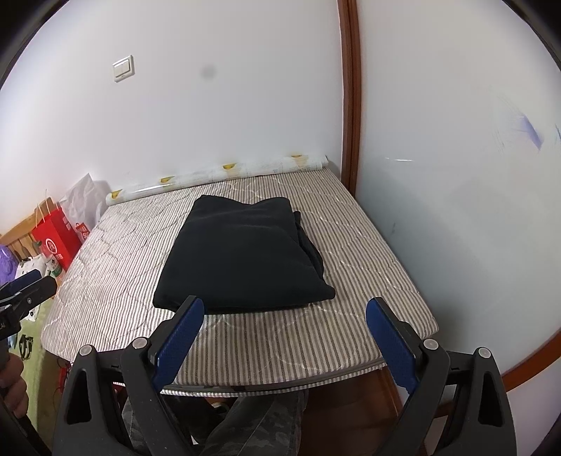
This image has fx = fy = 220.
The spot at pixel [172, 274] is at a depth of 31.3 centimeters.
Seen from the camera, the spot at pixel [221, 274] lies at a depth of 30.8 centimeters.
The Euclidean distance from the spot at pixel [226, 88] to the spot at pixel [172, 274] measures 58.8 centimeters.
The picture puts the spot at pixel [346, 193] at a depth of 56.3 centimeters.
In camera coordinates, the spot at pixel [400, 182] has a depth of 47.3 centimeters.
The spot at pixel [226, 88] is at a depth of 55.0 centimeters.
